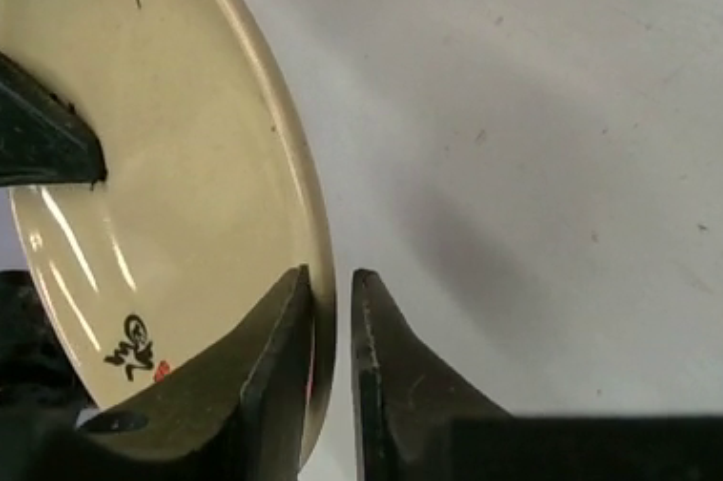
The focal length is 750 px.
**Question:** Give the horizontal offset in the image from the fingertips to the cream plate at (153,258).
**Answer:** left 5.4 cm

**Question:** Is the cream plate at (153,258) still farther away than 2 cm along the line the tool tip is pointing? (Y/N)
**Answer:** Y

